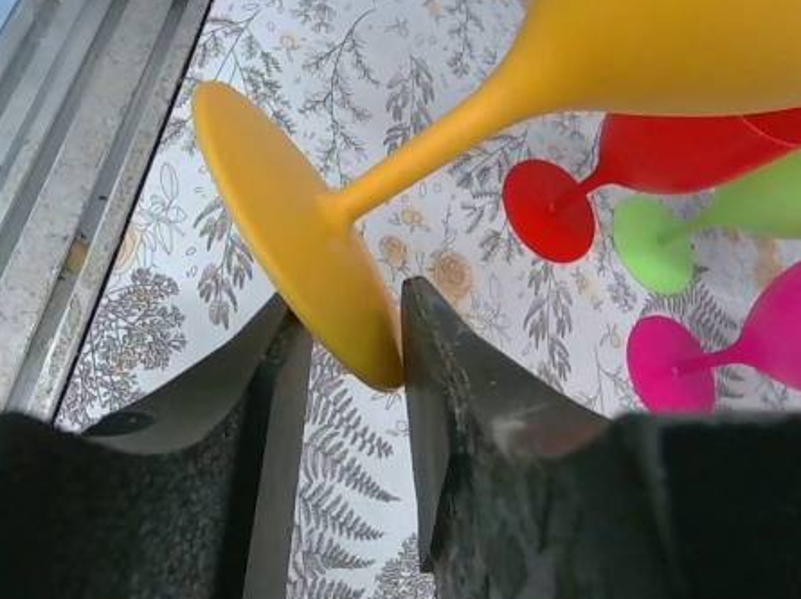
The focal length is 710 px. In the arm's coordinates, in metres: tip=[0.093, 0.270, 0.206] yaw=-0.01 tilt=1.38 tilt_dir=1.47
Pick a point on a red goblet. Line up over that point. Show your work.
Red goblet: pixel (648, 153)
Going straight down, the gripper lands at: (357, 290)
Error right in the image ≈ 0.204 m
Error up in the image ≈ 0.139 m
Image right, in the arm's axes = (cos(yaw), sin(yaw)) = (cos(-0.01), sin(-0.01)) = (1.000, -0.010)
Image up, in the arm's axes = (-sin(yaw), cos(yaw)) = (0.010, 1.000)
Move = error right · image right + error up · image up = 0.204 · (1.000, -0.010) + 0.139 · (0.010, 1.000) = (0.205, 0.137) m
New position = tip + move = (0.093, 0.270) + (0.205, 0.137) = (0.298, 0.407) m
Distance to move = √(0.205² + 0.137²) = 0.247 m
Lined up before the move (within 0.02 m)? 0.247 ≥ 0.02, so no
